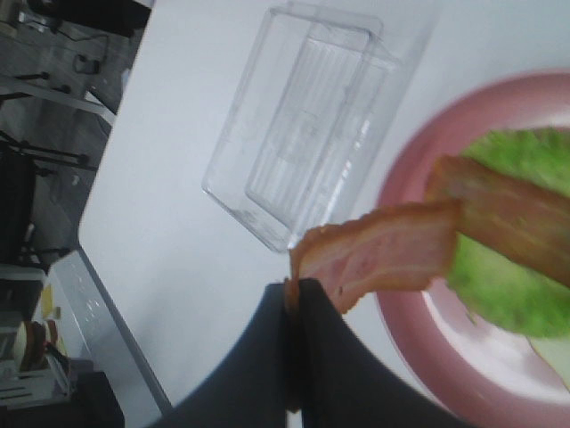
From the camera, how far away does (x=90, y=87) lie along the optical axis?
3.00 meters

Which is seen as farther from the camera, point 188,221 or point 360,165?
point 188,221

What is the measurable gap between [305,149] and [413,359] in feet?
0.70

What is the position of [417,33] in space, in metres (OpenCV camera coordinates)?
(0.107, -0.132, 0.361)

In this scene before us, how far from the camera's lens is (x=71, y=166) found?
2.79m

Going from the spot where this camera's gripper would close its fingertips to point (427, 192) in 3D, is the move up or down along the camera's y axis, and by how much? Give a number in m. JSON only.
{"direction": "up", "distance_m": 0.035}

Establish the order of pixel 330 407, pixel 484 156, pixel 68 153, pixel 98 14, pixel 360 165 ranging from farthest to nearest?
pixel 68 153 > pixel 98 14 > pixel 360 165 > pixel 484 156 > pixel 330 407

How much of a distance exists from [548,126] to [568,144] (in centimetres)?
3.1

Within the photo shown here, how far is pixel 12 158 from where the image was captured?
2130 millimetres

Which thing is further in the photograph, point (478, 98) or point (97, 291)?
point (97, 291)

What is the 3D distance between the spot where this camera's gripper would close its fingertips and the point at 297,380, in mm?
17

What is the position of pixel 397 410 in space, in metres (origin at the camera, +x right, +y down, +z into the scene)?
(0.016, 0.030, 0.063)

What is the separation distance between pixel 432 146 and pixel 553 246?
0.338ft

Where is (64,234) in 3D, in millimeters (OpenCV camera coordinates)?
(-1436, 242, 2926)

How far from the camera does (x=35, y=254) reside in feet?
9.29

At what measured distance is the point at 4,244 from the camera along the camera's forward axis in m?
2.03

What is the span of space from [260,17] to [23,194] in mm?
1961

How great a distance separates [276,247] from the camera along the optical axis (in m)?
0.36

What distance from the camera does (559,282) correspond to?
0.24 meters

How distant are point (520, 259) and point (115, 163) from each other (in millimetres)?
603

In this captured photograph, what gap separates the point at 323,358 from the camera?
0.08 m

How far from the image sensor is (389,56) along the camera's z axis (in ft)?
1.23

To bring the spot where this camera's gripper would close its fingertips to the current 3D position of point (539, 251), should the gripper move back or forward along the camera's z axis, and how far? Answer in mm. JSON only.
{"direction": "forward", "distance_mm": 127}

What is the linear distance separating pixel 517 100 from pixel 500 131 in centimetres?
2.6

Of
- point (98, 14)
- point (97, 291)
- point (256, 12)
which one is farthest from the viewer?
point (98, 14)

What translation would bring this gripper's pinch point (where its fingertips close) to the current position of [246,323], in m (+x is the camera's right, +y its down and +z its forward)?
(-0.039, 0.094, 0.324)

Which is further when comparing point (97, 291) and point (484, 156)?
point (97, 291)
